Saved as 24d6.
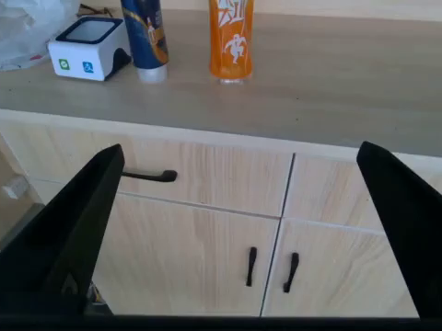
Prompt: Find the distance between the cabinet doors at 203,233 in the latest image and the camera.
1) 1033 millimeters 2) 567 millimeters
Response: 2) 567 millimeters

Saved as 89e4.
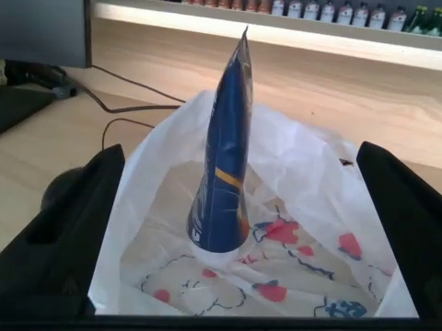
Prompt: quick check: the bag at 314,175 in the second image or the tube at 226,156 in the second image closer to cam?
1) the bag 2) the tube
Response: 2) the tube

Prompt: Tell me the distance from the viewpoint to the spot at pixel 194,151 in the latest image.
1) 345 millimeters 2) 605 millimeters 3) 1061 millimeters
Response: 1) 345 millimeters

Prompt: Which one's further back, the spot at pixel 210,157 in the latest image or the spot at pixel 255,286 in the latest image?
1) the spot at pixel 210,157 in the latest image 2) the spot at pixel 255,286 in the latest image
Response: 2) the spot at pixel 255,286 in the latest image

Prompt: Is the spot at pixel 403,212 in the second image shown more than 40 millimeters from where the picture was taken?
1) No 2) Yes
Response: 2) Yes

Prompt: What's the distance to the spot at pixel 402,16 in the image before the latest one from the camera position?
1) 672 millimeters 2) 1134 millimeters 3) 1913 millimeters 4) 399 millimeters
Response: 1) 672 millimeters

